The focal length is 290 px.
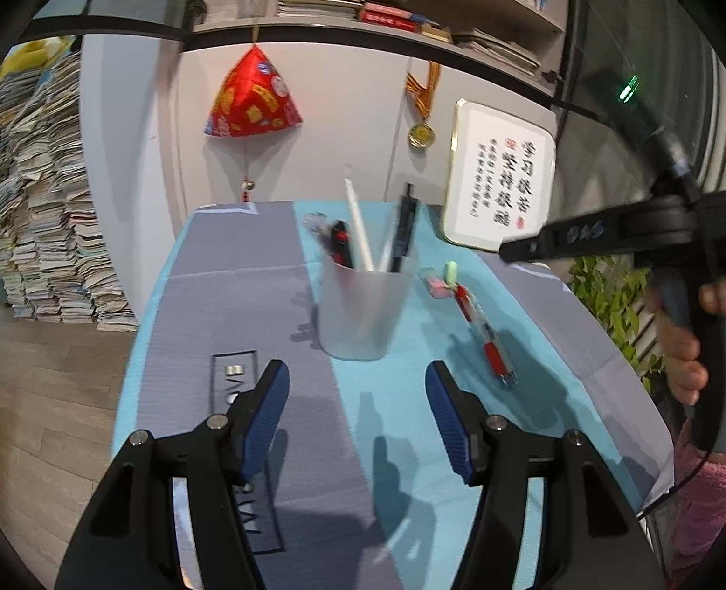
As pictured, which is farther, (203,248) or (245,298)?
(203,248)

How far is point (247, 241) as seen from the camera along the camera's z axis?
1.148ft

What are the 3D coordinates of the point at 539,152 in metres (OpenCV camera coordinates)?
(0.302, -0.241, 0.375)

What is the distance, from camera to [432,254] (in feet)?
1.274

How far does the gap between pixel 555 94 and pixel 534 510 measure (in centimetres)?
101.4

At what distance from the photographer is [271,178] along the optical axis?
2.016 ft

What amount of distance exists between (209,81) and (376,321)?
616 millimetres

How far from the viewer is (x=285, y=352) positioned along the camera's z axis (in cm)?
23.3

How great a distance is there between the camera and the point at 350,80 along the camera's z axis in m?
0.497

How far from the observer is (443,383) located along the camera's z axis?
0.097 metres

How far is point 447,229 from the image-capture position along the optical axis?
0.413 metres

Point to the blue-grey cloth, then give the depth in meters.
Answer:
(248, 278), 0.295 meters

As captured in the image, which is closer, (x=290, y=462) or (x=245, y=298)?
(x=290, y=462)

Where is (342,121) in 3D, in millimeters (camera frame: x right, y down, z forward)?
(-45, -392, 560)

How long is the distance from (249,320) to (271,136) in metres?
0.489

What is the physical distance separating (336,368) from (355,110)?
57.3 cm

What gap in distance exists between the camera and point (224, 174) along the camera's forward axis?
1.885 ft

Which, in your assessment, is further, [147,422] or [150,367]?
[150,367]
